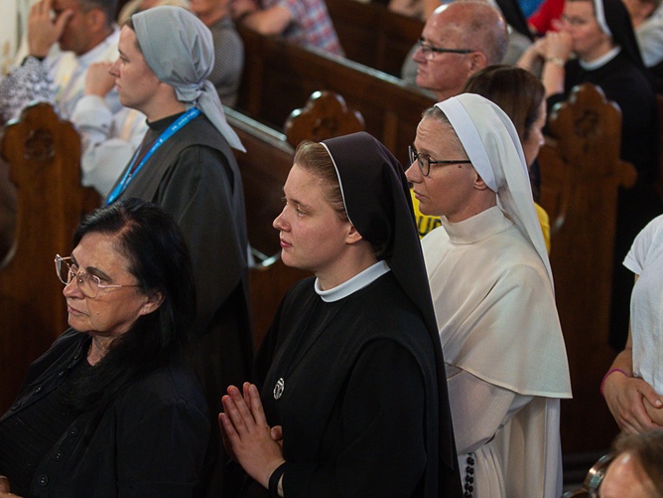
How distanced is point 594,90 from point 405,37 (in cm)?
300

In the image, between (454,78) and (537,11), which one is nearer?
(454,78)

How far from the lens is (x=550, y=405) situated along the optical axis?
2.74m

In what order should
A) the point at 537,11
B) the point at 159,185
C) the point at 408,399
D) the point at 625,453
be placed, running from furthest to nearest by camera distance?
the point at 537,11, the point at 159,185, the point at 408,399, the point at 625,453

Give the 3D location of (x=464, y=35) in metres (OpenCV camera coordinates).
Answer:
(0.53, -0.86, 4.00)

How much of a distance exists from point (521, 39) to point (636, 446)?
4412 mm

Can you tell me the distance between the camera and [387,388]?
2.18m

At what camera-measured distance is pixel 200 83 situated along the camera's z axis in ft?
11.6

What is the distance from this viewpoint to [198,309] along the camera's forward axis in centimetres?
332

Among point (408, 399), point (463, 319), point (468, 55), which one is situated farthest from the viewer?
point (468, 55)

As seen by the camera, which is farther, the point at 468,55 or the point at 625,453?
the point at 468,55

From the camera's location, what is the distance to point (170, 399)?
2.26m

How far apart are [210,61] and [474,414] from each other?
1655 mm

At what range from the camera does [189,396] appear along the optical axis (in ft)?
7.57

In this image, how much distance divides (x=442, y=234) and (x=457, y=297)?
31 centimetres

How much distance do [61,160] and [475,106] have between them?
234 cm

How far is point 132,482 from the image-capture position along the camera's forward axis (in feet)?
7.27

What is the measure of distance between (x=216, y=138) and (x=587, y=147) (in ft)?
5.87

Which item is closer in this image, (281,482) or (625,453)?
(625,453)

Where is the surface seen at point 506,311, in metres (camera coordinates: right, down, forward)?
(0.47, 0.17, 2.65)

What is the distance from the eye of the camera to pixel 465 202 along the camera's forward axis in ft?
9.12

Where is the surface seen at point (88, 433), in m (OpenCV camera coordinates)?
(-0.56, 0.43, 2.31)

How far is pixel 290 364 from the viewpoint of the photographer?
2.47 meters
